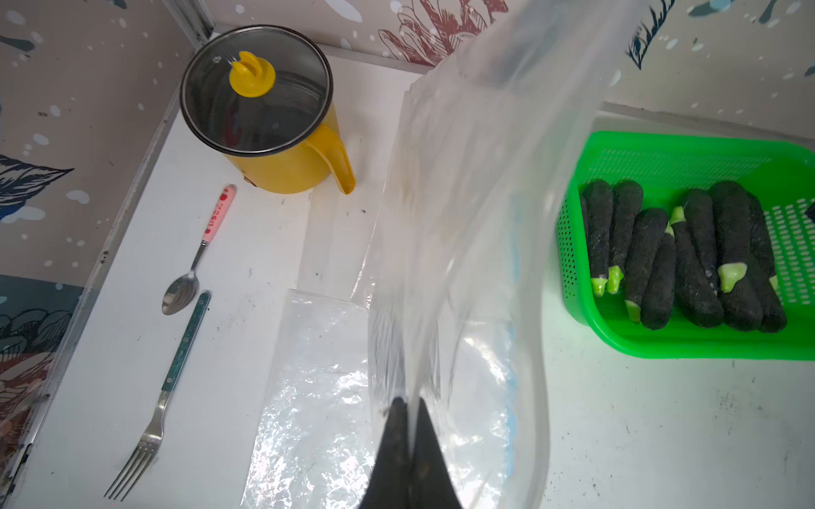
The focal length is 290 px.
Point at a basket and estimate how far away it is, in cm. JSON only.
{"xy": [672, 165], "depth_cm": 41.3}
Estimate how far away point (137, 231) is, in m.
0.40
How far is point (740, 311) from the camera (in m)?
0.38
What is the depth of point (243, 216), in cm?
41.8
